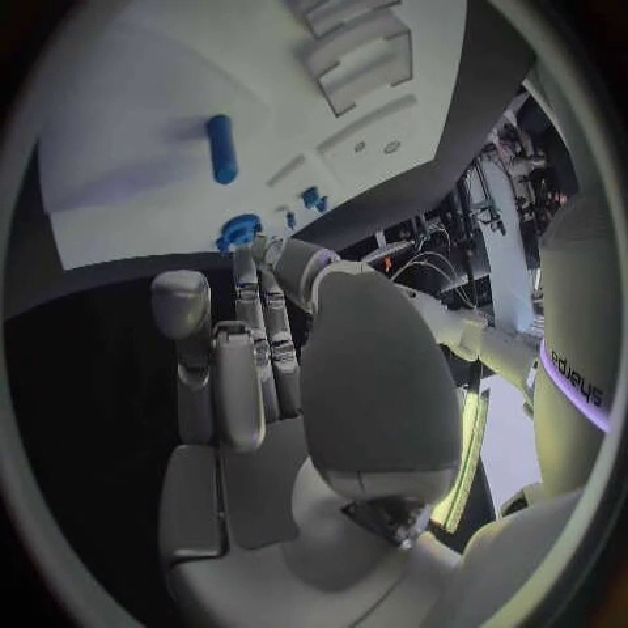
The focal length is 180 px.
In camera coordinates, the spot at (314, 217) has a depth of 32.5 cm.
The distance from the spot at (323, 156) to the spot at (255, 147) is 8.0 cm.
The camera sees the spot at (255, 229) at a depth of 25.0 cm.
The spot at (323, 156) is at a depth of 16.8 cm.
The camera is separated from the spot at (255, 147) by 12.7 cm.
